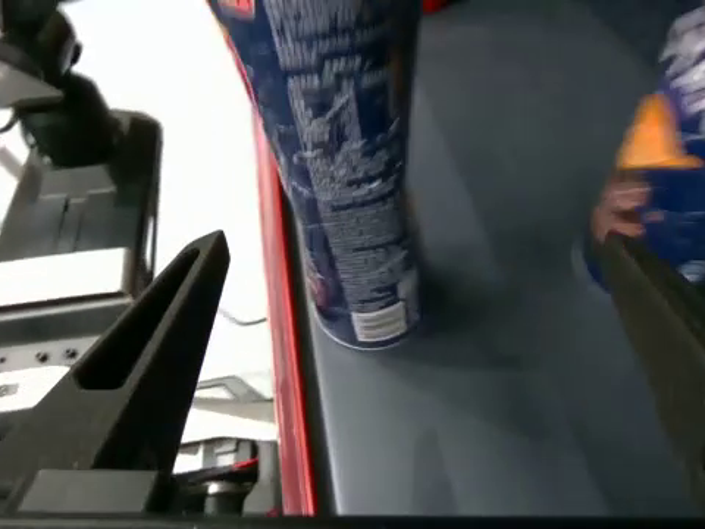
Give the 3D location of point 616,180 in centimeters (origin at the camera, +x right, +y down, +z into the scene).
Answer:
(13.0, -4.2, 22.9)

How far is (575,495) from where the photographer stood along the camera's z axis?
0.698 feet

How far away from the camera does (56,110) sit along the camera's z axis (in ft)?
1.618

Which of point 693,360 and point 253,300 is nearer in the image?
point 693,360

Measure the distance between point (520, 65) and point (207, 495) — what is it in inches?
36.38

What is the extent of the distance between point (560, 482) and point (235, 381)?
37.51 inches

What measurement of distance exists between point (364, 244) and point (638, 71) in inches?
12.60

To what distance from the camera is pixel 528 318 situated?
0.262 m

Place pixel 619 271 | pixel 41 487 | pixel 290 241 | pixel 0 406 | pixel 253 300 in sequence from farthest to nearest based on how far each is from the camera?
pixel 253 300 > pixel 0 406 > pixel 290 241 > pixel 619 271 > pixel 41 487

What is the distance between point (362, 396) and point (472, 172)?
0.172m

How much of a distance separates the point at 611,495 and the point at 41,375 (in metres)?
0.456

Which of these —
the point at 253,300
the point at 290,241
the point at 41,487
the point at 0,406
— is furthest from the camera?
the point at 253,300

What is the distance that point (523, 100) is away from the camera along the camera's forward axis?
1.189 feet

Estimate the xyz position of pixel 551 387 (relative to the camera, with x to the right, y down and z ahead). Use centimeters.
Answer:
(10.2, 6.3, 24.0)

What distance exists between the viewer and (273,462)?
0.937 m

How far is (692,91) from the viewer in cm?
16.9

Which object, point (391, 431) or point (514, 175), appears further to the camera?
point (514, 175)

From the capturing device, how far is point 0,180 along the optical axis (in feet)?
5.586

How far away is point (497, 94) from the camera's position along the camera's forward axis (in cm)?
36.9

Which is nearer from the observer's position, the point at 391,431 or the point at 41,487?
the point at 41,487

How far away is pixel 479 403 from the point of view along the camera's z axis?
0.240 m

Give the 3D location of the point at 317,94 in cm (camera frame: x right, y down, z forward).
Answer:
(-0.9, -4.6, 12.9)

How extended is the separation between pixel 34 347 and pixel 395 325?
0.387 meters
